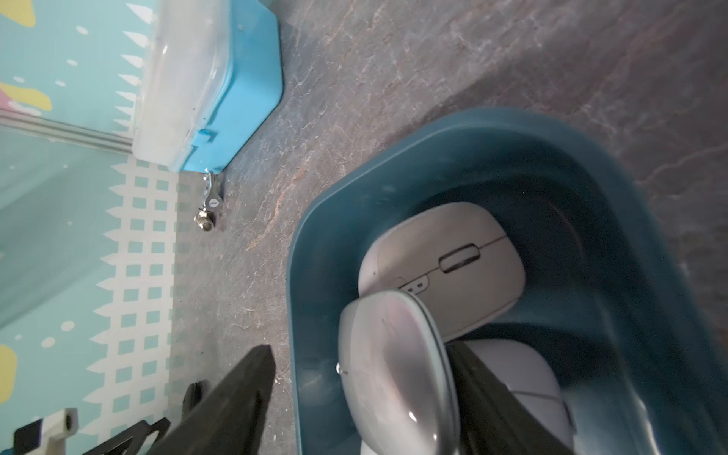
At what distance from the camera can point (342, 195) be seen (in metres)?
0.14

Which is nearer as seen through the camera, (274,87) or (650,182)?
(650,182)

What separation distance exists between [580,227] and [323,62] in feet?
0.88

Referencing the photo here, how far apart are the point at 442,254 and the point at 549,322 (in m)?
0.06

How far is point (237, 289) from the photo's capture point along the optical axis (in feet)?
1.27

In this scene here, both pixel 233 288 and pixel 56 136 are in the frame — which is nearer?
pixel 233 288

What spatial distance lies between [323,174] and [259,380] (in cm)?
20.0

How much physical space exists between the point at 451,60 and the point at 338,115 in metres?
0.12

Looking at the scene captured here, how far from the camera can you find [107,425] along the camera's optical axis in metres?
0.60

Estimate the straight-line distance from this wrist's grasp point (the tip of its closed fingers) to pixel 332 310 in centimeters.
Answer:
8.5

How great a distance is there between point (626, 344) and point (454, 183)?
0.09 m

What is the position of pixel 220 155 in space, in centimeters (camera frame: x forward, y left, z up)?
(42.1, 22.8, 9.9)

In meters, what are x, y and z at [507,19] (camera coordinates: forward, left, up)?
(0.149, -0.087, 0.109)

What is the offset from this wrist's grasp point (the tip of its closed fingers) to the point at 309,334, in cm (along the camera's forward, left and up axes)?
(6.7, 3.1, -1.7)

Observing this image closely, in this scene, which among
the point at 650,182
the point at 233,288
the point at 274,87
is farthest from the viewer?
the point at 233,288

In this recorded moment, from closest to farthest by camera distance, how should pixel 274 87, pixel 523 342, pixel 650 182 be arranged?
pixel 650 182
pixel 523 342
pixel 274 87

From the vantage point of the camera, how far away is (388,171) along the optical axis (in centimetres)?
12.6

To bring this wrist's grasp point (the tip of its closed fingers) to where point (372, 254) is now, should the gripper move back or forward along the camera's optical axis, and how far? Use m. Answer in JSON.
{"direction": "forward", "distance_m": 0.059}

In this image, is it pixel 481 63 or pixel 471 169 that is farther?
pixel 481 63

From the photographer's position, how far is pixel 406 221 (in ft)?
0.48

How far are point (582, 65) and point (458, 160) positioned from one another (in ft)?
0.25

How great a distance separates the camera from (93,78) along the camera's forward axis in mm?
535

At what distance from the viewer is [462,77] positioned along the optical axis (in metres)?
0.17

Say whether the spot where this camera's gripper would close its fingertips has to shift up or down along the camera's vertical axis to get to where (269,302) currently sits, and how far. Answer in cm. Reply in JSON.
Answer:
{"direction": "down", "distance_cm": 4.4}

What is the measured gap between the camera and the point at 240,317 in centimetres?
37.2

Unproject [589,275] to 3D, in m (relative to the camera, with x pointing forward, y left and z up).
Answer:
(0.110, -0.100, -0.023)

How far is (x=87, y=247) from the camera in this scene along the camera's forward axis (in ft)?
2.11
